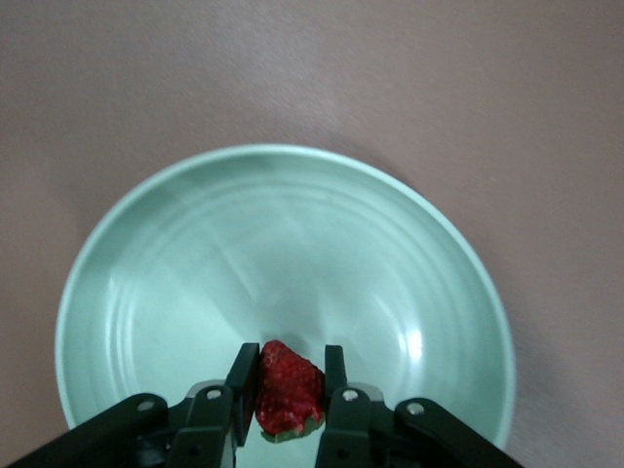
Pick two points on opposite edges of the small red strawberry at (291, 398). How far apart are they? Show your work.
Physical span ≈ 3.0 cm
Endpoints: (287, 439), (296, 353)
Span in the image = √((296 - 287)² + (439 - 353)²) = 86 px
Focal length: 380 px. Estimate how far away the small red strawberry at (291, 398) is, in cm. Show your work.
Distance = focal length · physical span / span in the image = 380 · 3.0 / 86 = 13.3 cm
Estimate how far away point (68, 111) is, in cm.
18.2
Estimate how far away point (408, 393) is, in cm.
18.3
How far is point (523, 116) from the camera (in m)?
0.167
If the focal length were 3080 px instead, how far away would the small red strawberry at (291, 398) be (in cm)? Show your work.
Distance = focal length · physical span / span in the image = 3080 · 3.0 / 86 = 107.4 cm
